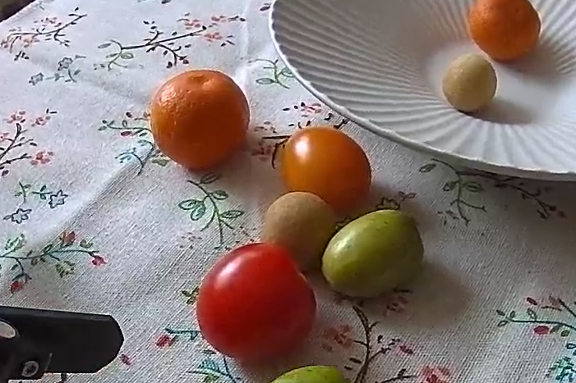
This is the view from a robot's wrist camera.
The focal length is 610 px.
Is a leftward sweep from the image centre the one that risks meeting the pale round fruit located at (467, 83)?
a) yes
b) no
Answer: b
To keep a tool well away from the brown fruit located at (299, 225), on which side of the pale round fruit located at (467, 83) should it wait, right or left in the image?
a) right
b) left
Answer: a
If a scanner read this picture from top to bottom, which of the pale round fruit located at (467, 83) or the red tomato located at (256, 300) would get scanned last?
a) the pale round fruit
b) the red tomato
Answer: b
